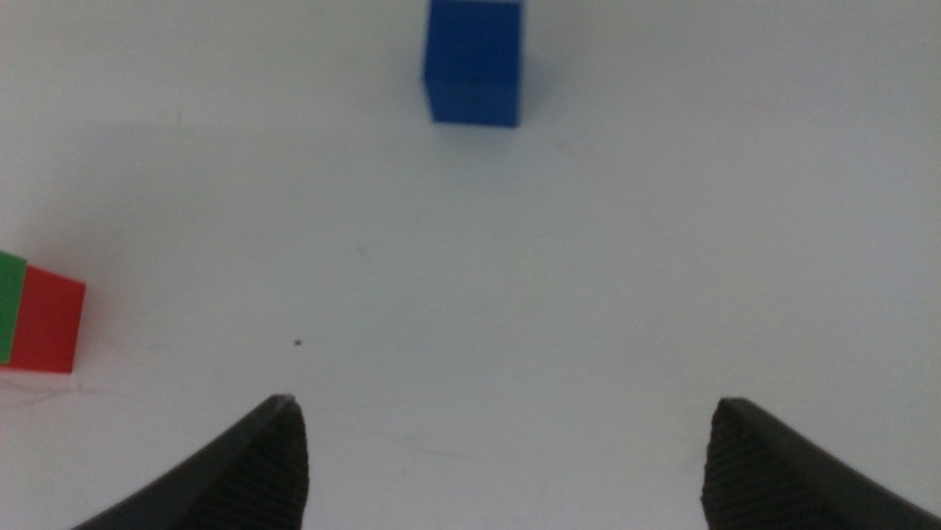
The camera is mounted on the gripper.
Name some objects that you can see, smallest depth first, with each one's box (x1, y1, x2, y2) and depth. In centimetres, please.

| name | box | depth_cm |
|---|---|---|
| green block | [0, 252, 26, 364] | 29.9 |
| red block | [0, 265, 85, 372] | 32.6 |
| blue block | [423, 0, 523, 127] | 32.6 |

